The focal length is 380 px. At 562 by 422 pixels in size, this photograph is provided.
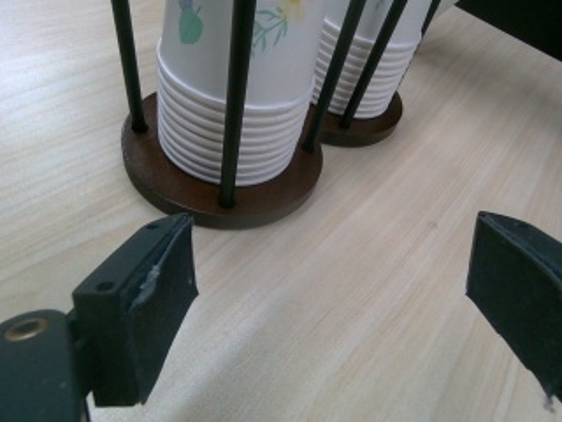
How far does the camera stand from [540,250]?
2.88 inches

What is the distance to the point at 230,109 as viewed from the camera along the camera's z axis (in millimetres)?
136

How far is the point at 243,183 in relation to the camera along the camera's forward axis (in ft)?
0.62

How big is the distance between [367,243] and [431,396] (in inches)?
3.01

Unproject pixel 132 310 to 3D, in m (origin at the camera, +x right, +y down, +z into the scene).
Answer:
(-0.025, 0.017, 0.066)

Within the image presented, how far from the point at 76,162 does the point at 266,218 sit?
3.83 inches

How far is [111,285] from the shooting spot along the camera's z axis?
0.07m

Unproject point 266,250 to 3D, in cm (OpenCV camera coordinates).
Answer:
(-0.7, 1.9, 18.3)

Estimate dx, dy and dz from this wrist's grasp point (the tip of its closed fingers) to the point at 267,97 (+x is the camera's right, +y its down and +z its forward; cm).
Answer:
(-1.9, -5.3, 4.1)

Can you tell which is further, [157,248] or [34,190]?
[34,190]

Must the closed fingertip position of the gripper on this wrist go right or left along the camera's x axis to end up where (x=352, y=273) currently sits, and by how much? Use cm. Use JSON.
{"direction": "right", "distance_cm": 2.1}

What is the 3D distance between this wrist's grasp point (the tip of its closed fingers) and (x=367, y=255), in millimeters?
88

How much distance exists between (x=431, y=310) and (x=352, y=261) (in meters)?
0.04

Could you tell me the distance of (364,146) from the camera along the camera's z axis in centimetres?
25.3

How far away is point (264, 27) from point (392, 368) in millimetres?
143

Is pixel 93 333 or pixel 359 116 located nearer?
pixel 93 333

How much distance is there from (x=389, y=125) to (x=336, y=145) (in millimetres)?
42

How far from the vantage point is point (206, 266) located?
170 mm

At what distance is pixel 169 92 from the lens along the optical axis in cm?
16.2

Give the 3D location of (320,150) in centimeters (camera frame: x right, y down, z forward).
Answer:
(2.3, -3.5, 22.2)

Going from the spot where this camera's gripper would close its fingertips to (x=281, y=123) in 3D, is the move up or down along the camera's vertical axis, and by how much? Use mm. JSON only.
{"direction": "up", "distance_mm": 46}

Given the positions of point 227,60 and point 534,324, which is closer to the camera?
point 534,324

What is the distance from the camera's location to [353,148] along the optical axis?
248mm

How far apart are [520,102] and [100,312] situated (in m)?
0.41

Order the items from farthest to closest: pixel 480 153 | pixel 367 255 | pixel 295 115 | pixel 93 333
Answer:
pixel 480 153 > pixel 367 255 > pixel 295 115 > pixel 93 333

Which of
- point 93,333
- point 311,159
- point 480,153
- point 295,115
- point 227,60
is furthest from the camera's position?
point 480,153

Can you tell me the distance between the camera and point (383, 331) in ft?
0.56
